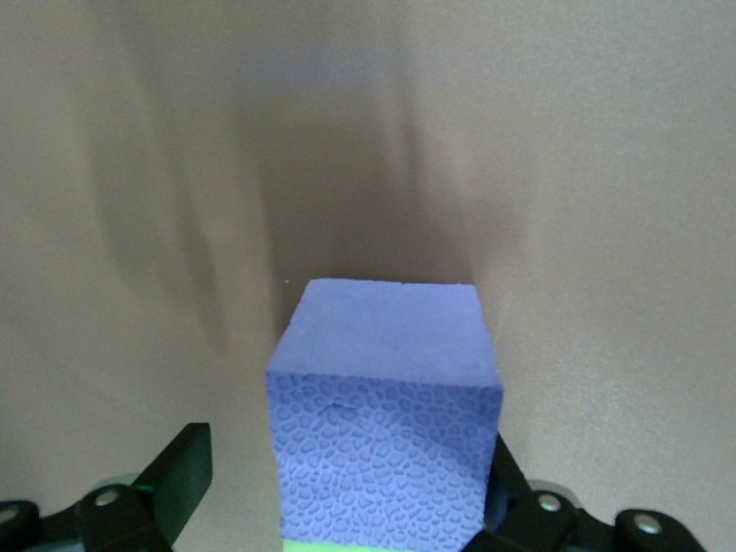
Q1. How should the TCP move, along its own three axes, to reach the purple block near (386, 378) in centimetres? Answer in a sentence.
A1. The fingertips need to go 1.4 cm right, 4.3 cm up and 5.0 cm back.

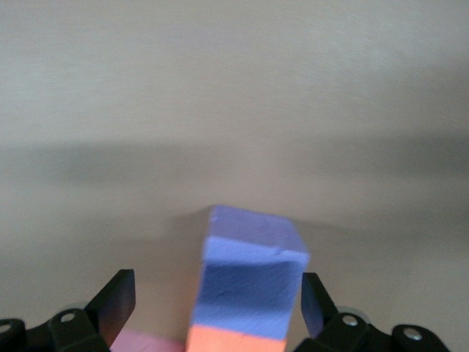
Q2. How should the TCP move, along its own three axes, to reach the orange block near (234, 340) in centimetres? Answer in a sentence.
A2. The fingertips need to go 0.9 cm right, 3.3 cm down and 0.1 cm back.

